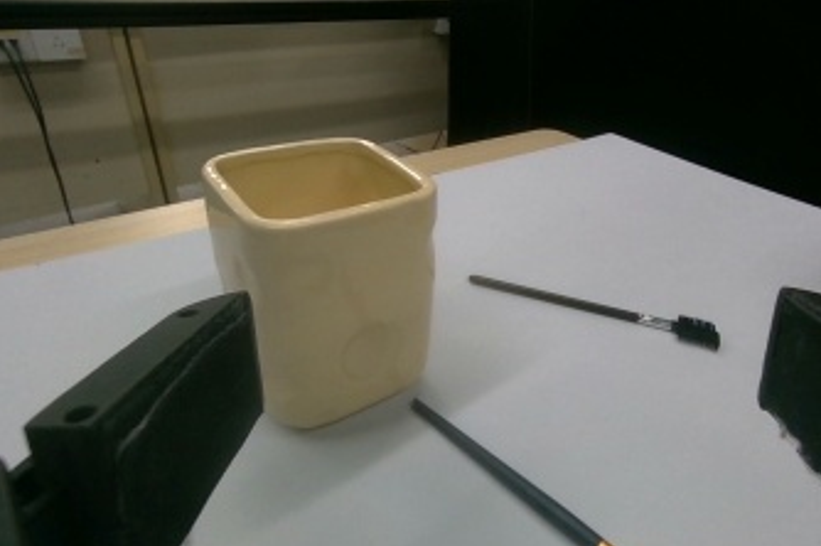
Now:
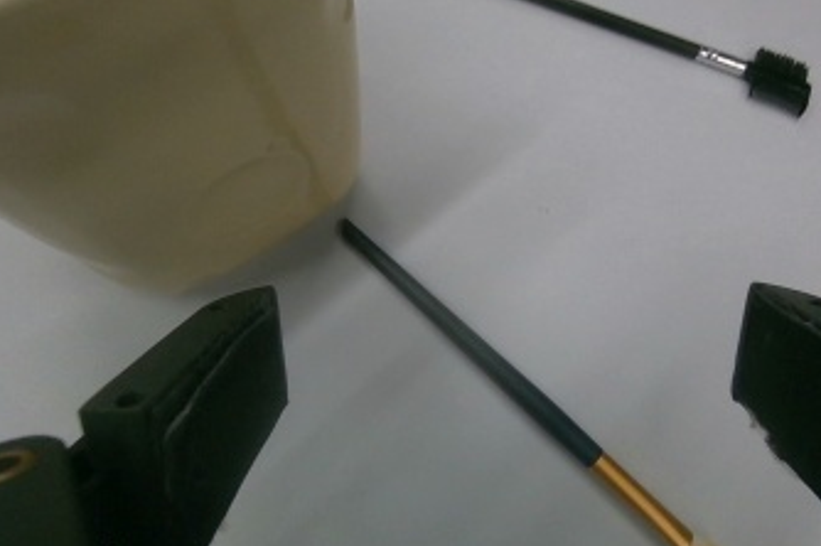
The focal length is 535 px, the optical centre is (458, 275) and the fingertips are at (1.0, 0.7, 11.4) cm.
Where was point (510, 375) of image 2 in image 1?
[529, 489]
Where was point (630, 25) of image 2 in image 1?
[594, 306]
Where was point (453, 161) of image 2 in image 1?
[486, 371]
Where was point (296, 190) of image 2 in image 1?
[379, 367]
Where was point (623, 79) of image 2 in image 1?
[592, 332]
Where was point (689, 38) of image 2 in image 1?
[632, 310]
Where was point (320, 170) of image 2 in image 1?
[399, 360]
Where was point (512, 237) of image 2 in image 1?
[528, 412]
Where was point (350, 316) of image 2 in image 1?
[415, 454]
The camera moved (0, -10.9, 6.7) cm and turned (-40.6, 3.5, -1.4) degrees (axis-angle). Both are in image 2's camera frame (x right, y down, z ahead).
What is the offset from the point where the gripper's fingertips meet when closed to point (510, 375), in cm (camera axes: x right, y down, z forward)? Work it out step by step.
Match in image 1: (529, 489)
Lens distortion: small
Without the rotation = (529, 489) rotated by (40.6, -3.5, 1.4) degrees = (493, 94)
Parallax in y = 94 − 375 = -281 px
Pixels from centre = 94 − 275 = -181 px
Depth = (focal length × move down − pixels from centre × move ahead) / parallax = (535 × (-10.9) − (-181) × 6.7) / (-281) = (-5831.5 − (-1212.7)) / (-281) = -4618.8 / (-281) = 16.4 cm
Right of the camera = (x − centre x) × depth / focal length = (510 − 458) × 16.4 / 535 = 1.6 cm
Down from the camera = (y − centre y) × depth / focal length = (375 − 275) × 16.4 / 535 = 3.1 cm
From the fingertips = (right, down, depth) − fingertips = (1.6, 3.1, 16.4) − (1.0, 0.7, 11.4) = (0.6, 2.4, 5.0) cm
Between the fingers? no
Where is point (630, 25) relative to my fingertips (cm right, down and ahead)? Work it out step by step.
Match in image 1: (594, 306)
Lens distortion: small
Without the rotation = (594, 306) rotated by (40.6, -3.5, 1.4) degrees = (592, -125)
Parallax in y = -125 − 25 = -150 px
Pixels from centre = -125 − 275 = -400 px
Depth = (focal length × move down − pixels from centre × move ahead) / parallax = (535 × (-10.9) − (-400) × 6.7) / (-150) = (-5831.5 − (-2680)) / (-150) = -3151.5 / (-150) = 21.0 cm
Right of the camera = (x − centre x) × depth / focal length = (630 − 458) × 21.0 / 535 = 6.8 cm
Down from the camera = (y − centre y) × depth / focal length = (25 − 275) × 21.0 / 535 = -9.8 cm
From the fingertips = (right, down, depth) − fingertips = (6.8, -9.8, 21.0) − (1.0, 0.7, 11.4) = (5.8, -10.5, 9.6) cm
Between the fingers? no
